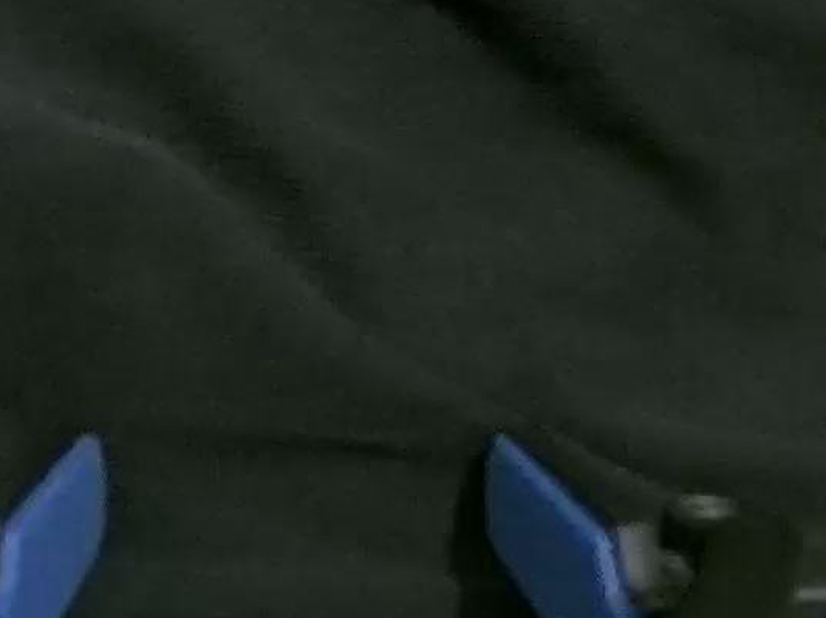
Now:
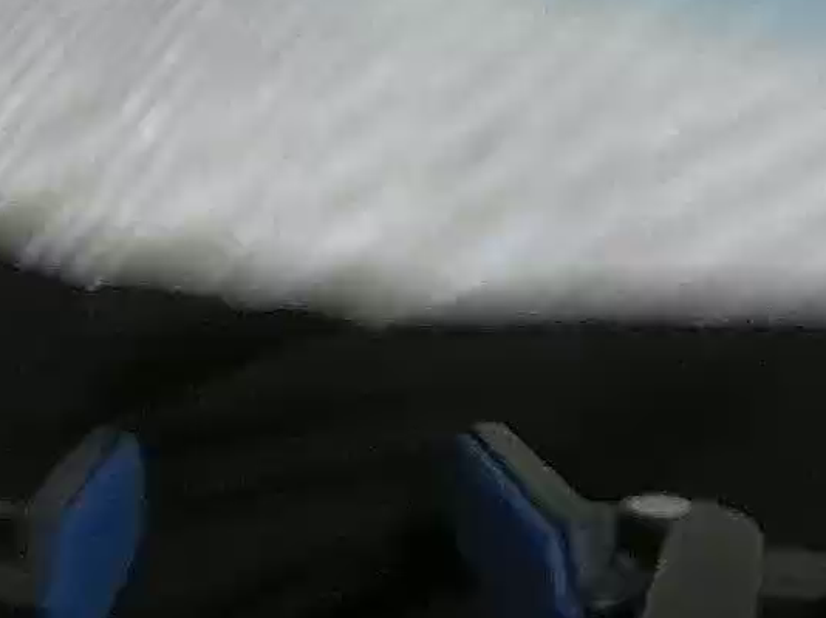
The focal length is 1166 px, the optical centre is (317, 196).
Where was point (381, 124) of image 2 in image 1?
out of view
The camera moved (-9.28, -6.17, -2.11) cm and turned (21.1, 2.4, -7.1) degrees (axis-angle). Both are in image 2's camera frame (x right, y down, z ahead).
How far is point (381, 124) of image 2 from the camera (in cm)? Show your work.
Same point in image 1: out of view, so can't triangulate
Depth by eye ≈ 35.1 cm
